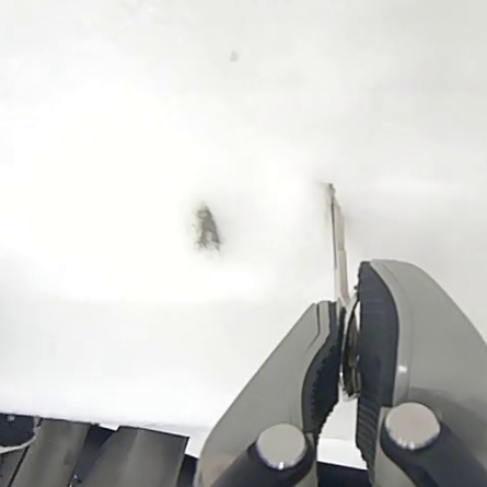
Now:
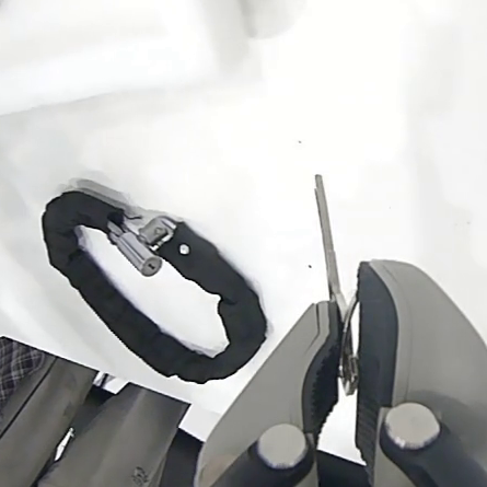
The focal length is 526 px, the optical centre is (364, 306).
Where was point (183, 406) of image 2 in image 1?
[183, 440]
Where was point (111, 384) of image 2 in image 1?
[107, 424]
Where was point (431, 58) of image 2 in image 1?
[409, 45]
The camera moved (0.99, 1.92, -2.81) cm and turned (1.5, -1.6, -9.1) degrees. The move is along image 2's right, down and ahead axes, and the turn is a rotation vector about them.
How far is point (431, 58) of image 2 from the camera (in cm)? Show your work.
Same point in image 1: (409, 45)
Lens distortion: too large to triangulate
Depth ≈ 24.7 cm
